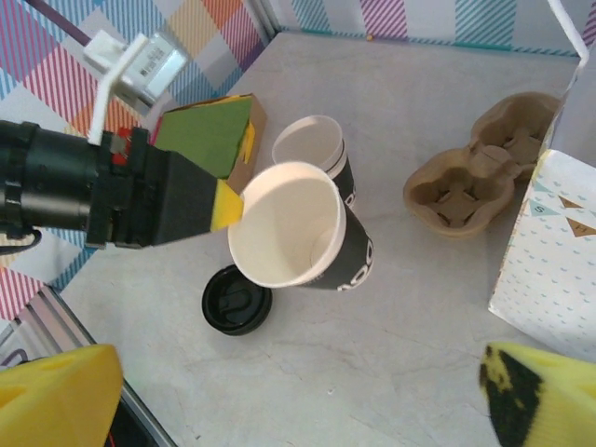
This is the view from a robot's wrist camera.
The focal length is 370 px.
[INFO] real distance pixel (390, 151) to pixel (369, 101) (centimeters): 11.9
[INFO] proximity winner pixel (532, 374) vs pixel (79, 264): pixel (532, 374)
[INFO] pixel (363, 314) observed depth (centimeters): 43.9
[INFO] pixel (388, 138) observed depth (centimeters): 55.4
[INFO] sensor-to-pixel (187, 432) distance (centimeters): 44.8
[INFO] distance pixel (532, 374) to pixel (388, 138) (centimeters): 51.6
